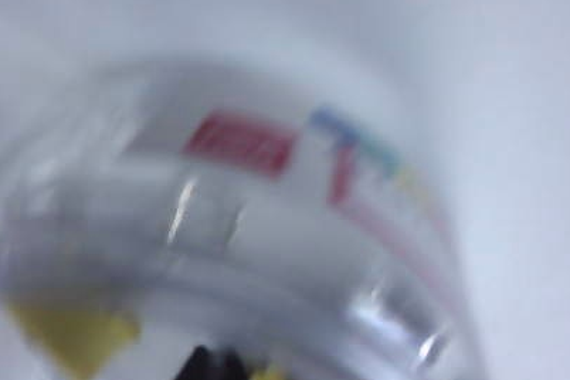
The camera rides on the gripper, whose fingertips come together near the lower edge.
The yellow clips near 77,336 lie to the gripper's left.
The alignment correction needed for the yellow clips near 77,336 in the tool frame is 33 mm left and 26 mm down.
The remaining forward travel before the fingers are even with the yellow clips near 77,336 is 28 mm.
